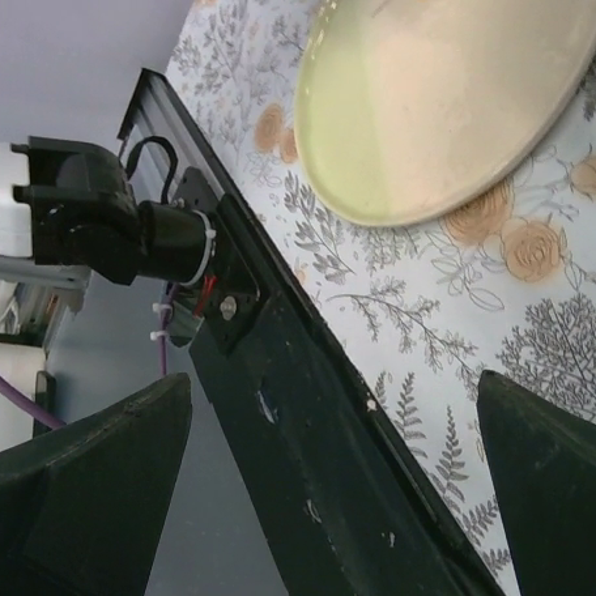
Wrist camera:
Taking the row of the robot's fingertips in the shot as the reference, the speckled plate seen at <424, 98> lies above it.
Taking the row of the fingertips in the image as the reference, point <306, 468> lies below it.
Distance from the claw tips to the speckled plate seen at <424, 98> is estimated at 204 millimeters.
